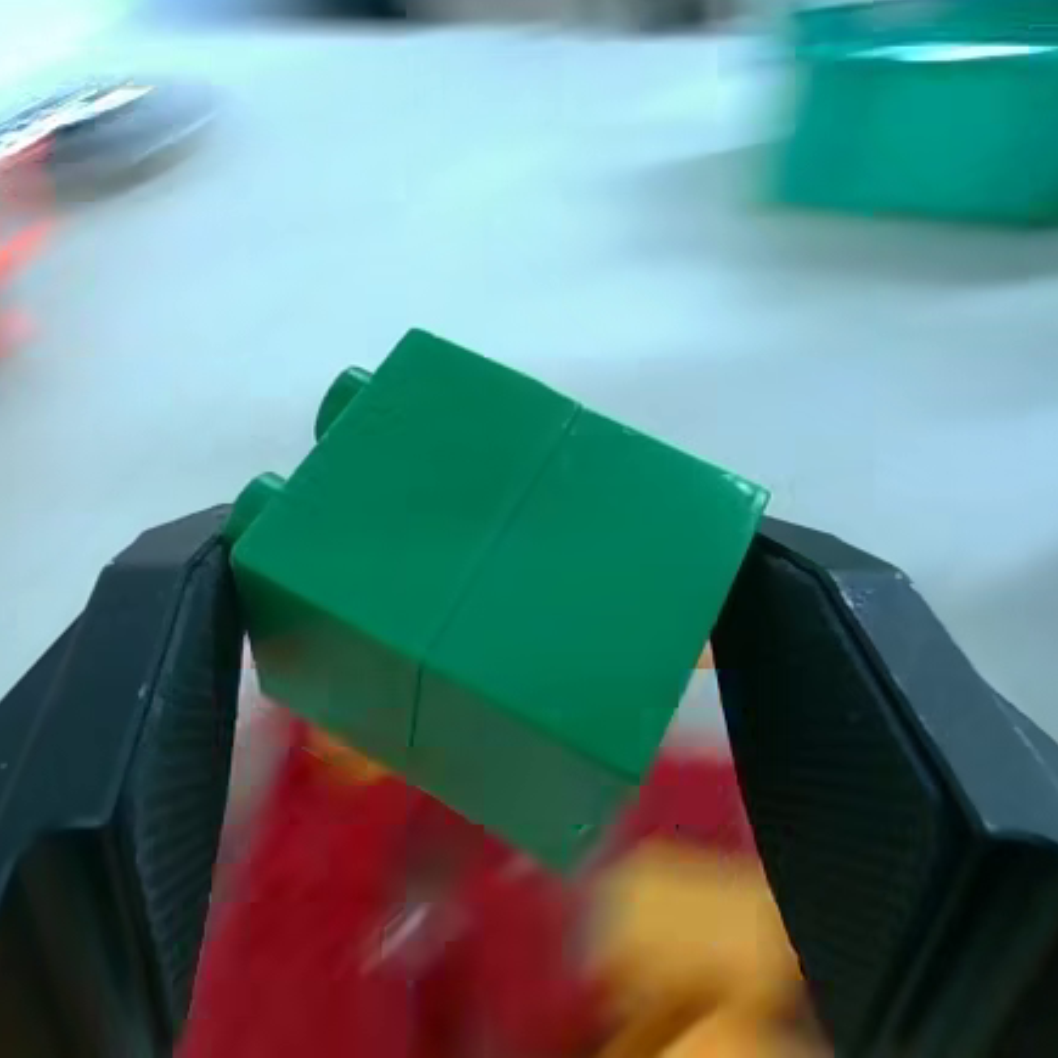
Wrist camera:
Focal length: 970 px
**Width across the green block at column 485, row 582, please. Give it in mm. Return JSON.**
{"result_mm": 45}

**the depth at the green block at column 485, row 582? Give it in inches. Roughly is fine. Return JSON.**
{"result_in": 3}

